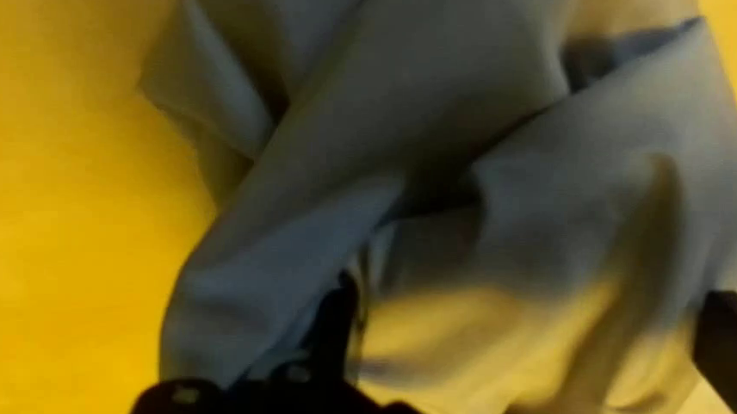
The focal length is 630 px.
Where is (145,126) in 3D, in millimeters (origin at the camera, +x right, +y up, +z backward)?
(-68, 24, -201)

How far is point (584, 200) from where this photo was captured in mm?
152

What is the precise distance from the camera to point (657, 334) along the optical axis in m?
0.152

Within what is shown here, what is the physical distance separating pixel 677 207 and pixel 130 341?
0.196 m

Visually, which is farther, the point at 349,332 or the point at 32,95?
the point at 32,95

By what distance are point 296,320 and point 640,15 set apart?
0.372ft

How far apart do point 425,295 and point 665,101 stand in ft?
0.246

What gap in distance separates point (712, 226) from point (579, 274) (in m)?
0.034

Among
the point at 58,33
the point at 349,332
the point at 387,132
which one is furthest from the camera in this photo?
the point at 58,33

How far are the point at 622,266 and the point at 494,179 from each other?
4.0 centimetres

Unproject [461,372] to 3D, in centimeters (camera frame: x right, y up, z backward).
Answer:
(2.4, -4.2, -15.8)

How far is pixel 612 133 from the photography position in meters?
0.149

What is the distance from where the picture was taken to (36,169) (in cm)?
21.0

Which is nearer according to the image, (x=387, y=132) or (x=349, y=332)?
(x=349, y=332)

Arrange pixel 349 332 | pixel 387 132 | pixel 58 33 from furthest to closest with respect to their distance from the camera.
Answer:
pixel 58 33
pixel 387 132
pixel 349 332

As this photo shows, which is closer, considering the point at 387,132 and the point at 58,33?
the point at 387,132

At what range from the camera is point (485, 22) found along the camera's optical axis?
15.0cm

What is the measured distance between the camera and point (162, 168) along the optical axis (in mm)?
207

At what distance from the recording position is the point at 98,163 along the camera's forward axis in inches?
8.17

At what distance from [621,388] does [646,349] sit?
13 mm

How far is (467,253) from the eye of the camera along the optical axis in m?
0.155

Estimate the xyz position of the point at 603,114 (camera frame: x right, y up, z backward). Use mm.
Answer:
(56, 22, -149)

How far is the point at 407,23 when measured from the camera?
153mm
